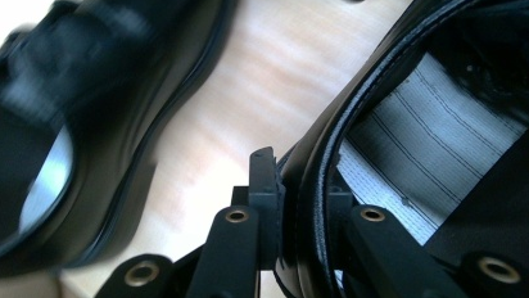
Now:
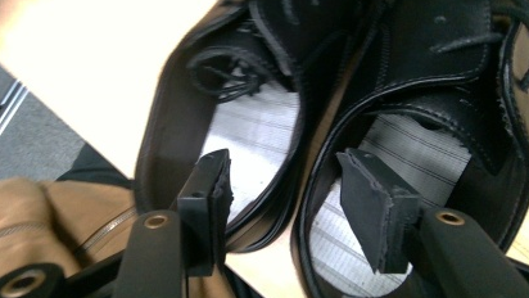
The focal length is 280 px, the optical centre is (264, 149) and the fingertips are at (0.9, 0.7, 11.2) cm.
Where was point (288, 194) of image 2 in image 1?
[102, 206]
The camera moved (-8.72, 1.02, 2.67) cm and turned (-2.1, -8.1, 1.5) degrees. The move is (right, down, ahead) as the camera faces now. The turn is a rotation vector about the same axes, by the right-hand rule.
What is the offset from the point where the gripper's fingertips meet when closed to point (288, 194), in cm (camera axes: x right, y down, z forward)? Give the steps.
Same point in image 1: (102, 206)
Lens distortion: small
Corrected for the turn = (102, 206) rotated by (2.1, 8.1, -1.5) degrees = (153, 195)
Disparity in x = 153 − 288 = -135 px
Pixels from centre = 153 − 264 = -111 px
Depth = (focal length × move right − pixels from centre × move ahead) / disparity = (280 × (-8.72) − (-111) × 2.67) / (-135) = (-2441.6 − (-296.37)) / (-135) = -2145.23 / (-135) = 15.9 cm
Right of the camera = (x − centre x) × depth / focal length = (288 − 264) × 15.9 / 280 = 1.4 cm
Down from the camera = (y − centre y) × depth / focal length = (194 − 149) × 15.9 / 280 = 2.6 cm
Offset = (right, down, depth) − fingertips = (1.4, 2.6, 15.9) − (0.9, 0.7, 11.2) = (0.5, 1.9, 4.7) cm
Between the fingers? no
